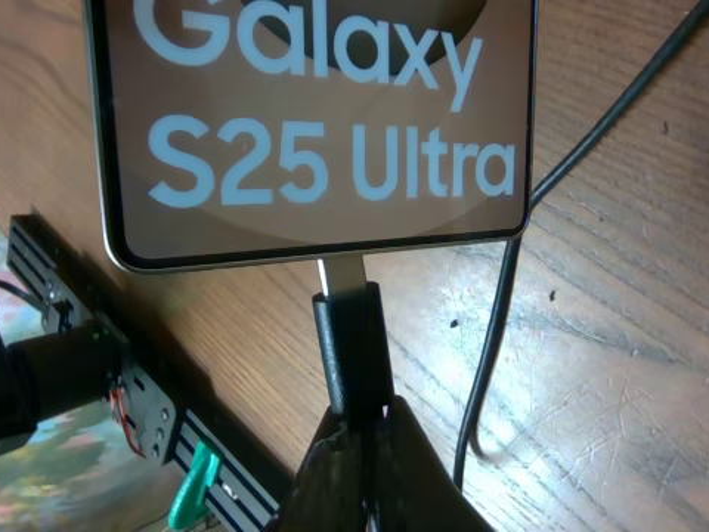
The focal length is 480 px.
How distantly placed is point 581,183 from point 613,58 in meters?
0.049

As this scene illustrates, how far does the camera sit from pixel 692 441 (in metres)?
0.186

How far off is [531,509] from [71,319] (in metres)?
0.376

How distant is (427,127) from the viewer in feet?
0.270

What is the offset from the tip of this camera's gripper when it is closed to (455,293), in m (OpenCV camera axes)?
(0.050, -0.021, 0.140)

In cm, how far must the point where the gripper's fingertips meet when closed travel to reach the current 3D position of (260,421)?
25.3

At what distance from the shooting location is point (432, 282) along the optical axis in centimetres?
24.1

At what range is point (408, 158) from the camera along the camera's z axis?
3.21 inches

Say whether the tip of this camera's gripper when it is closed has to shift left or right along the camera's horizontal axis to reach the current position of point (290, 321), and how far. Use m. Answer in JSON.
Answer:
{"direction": "left", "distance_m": 0.040}

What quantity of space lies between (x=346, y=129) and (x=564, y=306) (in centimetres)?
16.5

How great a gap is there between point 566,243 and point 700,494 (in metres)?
0.110

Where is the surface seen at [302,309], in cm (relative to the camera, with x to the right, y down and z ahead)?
(-3.2, 2.6, 29.3)

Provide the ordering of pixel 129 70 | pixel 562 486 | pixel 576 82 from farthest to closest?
1. pixel 562 486
2. pixel 576 82
3. pixel 129 70

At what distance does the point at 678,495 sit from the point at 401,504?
0.625ft

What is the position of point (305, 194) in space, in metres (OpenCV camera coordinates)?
(-0.008, -0.011, 0.074)

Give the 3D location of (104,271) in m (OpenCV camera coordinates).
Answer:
(-0.219, 0.004, 0.417)

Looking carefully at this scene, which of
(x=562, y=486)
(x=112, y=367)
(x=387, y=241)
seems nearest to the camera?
(x=387, y=241)

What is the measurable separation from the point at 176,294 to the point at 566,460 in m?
0.281

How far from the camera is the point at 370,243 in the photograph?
0.081 meters

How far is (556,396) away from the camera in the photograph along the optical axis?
0.213 m

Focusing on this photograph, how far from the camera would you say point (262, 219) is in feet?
0.235

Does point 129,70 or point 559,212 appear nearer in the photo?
point 129,70

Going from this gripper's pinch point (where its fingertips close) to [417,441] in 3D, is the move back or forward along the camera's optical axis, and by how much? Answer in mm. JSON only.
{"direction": "back", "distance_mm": 19}

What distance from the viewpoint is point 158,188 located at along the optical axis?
64 mm

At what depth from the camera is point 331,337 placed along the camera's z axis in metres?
0.087

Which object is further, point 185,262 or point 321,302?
point 321,302

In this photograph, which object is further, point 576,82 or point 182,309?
point 182,309
